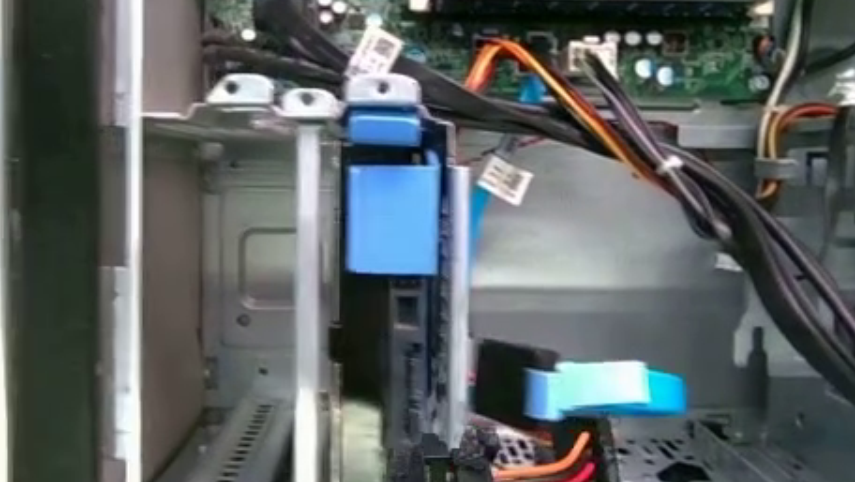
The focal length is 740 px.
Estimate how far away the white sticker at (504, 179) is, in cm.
29.3
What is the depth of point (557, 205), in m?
0.336
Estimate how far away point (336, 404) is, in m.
0.186
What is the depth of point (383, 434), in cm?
18.4
